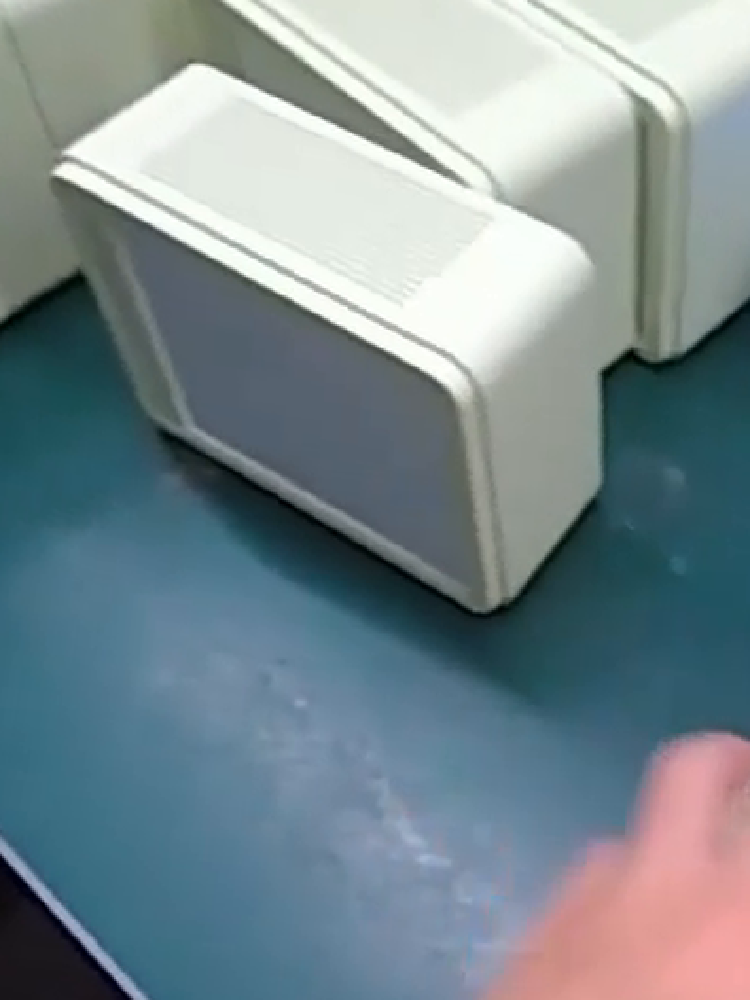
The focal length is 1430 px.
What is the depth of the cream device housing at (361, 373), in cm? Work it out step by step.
Endpoints: (56, 165), (600, 484)
Real size ≈ 17.4 cm
Size in pixels = sqrt((600 - 56)^2 + (484 - 165)^2) = 631 px
Distance from the camera = focal length * real size / size in pixels = 1430 * 17.4 / 631 = 39.4 cm
